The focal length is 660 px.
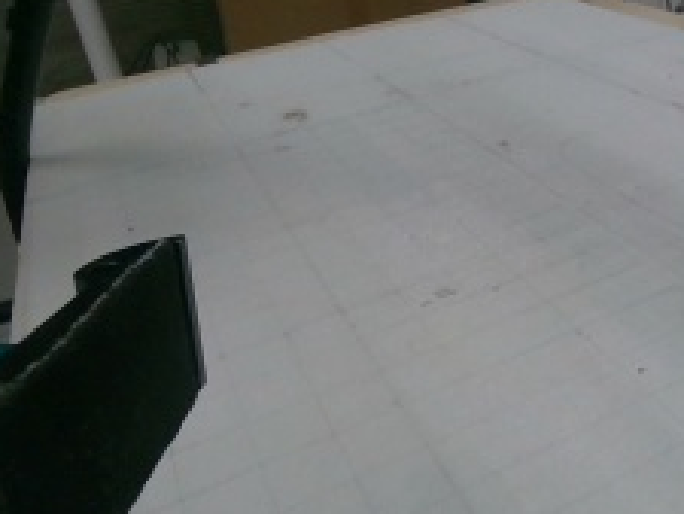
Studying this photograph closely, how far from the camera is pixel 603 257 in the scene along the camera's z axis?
268mm

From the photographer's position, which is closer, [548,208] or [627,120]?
[548,208]

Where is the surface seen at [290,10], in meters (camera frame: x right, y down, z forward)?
(-0.125, -0.621, 1.678)

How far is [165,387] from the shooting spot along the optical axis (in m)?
0.085

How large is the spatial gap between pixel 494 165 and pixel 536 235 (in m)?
0.079

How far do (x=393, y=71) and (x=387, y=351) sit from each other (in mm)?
334

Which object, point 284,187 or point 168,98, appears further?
point 168,98

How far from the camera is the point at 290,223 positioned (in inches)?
13.30

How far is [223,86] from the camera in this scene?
550 mm

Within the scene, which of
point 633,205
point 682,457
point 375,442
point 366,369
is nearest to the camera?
point 682,457

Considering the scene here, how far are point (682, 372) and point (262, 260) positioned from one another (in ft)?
0.608

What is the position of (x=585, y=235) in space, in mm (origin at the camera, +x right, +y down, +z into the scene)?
(109, -9, 283)

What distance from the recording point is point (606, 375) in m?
0.212

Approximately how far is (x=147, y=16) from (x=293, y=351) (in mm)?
2372

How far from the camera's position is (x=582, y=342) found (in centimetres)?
22.7

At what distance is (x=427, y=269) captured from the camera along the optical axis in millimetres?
283

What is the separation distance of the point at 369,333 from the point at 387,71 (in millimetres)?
325

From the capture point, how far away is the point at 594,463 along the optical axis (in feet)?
0.608

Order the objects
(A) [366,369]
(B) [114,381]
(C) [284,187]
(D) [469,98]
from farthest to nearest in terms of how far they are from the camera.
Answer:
(D) [469,98] → (C) [284,187] → (A) [366,369] → (B) [114,381]

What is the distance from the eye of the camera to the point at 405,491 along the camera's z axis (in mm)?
191

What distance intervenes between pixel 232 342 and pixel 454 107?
25.0cm

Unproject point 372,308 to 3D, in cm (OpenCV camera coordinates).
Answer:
(1.3, 2.1, 26.7)

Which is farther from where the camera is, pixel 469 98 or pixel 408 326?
pixel 469 98
